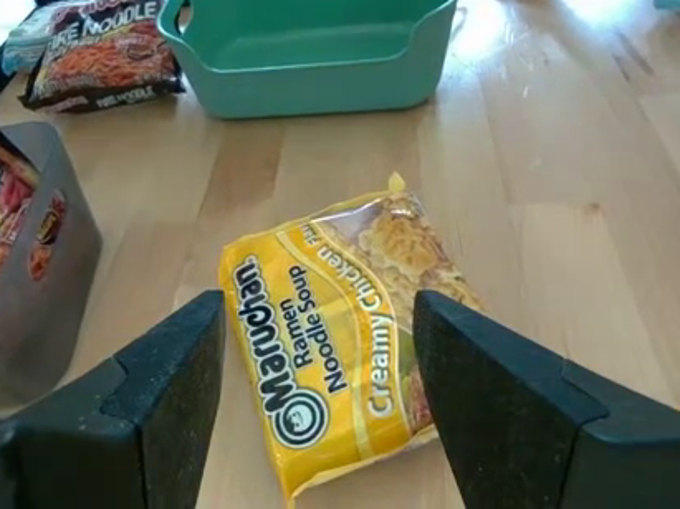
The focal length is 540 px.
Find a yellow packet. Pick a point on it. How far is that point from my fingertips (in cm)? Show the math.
Where the fingertips would meet: at (317, 310), depth: about 11.0 cm
Yellow packet: at (323, 276), depth: about 25.9 cm
Ahead = object depth - fingertip depth = 25.9 - 11.0 = 14.9 cm
Right of the fingertips: about 1.7 cm
Down from the fingertips: about 1.0 cm
Distance = sqrt(ahead^2 + right^2 + down^2) = sqrt(14.9^2 + 1.7^2 + 1.0^2) = 15.0 cm
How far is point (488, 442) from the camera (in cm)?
7.6
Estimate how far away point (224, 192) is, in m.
0.361
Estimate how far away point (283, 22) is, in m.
0.469
